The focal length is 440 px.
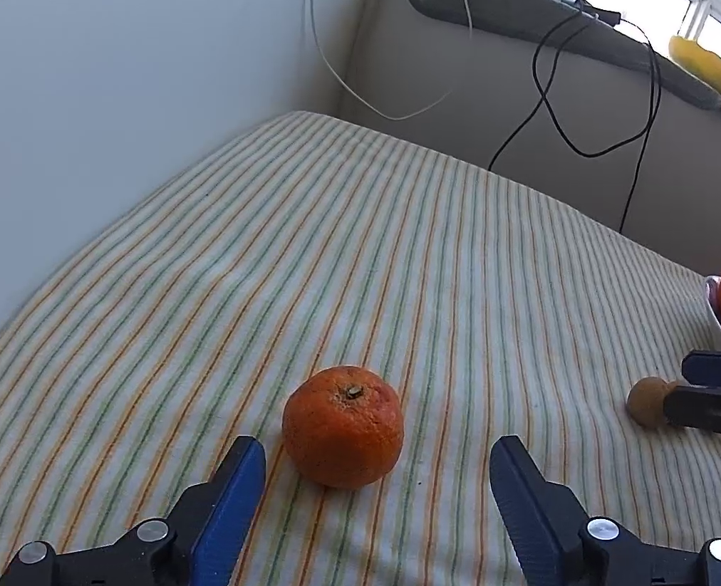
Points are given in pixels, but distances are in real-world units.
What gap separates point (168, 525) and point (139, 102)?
7.98 inches

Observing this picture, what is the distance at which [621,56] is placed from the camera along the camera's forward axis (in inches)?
15.86

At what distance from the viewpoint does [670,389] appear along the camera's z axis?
0.169 m

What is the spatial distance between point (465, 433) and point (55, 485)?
14.9 cm

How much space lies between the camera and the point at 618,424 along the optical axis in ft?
0.583

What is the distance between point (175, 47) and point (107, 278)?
5.10 inches

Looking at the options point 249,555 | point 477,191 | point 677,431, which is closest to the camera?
point 249,555

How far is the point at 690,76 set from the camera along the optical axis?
1.267 ft

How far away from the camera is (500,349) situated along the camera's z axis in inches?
7.97

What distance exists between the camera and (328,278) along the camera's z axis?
0.212 m

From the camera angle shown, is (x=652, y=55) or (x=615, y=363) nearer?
(x=615, y=363)

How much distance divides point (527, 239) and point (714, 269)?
0.481 meters

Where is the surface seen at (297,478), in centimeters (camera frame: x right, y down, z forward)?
(-2.1, 5.9, 13.0)

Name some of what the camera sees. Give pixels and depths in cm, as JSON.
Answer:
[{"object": "small orange mandarin", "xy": [343, 427], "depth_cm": 11.9}]

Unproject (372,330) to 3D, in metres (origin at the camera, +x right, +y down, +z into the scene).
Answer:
(0.005, 0.016, 0.190)

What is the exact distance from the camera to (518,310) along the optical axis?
23.0cm

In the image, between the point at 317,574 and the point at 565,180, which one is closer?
the point at 317,574

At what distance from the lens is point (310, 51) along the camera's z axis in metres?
0.374
